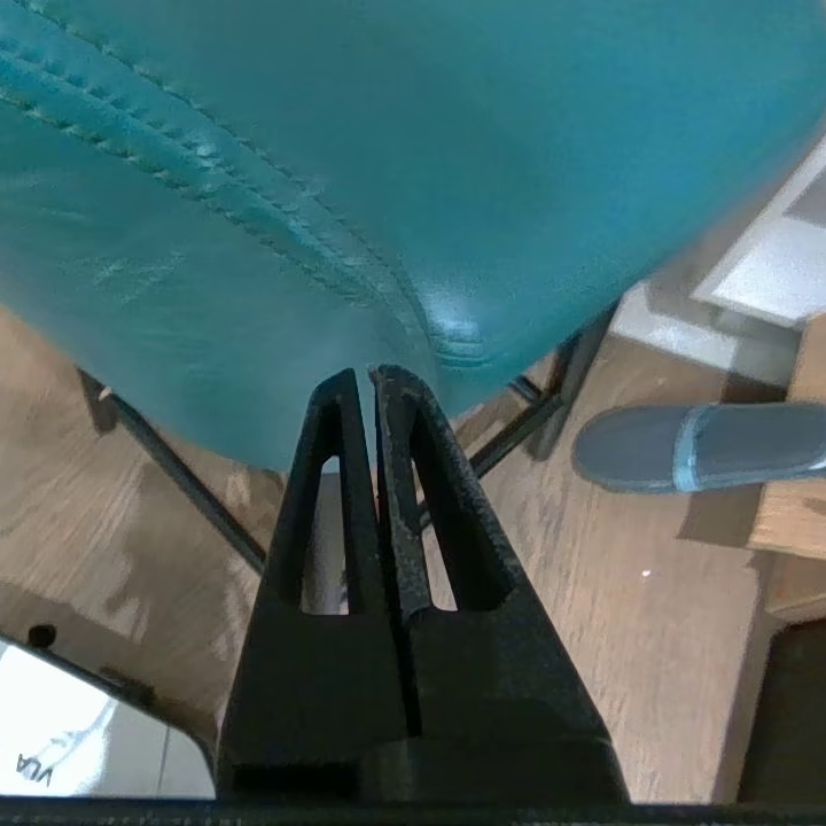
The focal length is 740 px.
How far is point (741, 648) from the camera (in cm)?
80.8
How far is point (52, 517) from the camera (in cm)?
87.0
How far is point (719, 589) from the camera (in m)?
0.83
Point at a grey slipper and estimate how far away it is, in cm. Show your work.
Position in the image: (668, 449)
Edge pixels: (721, 405), (723, 487)
Size in the image = √((723 - 721)² + (487 - 405)²) = 82 px
Real size ≈ 8.9 cm
Depth = focal length · real size / size in the image = 740 · 8.9 / 82 = 80.3 cm
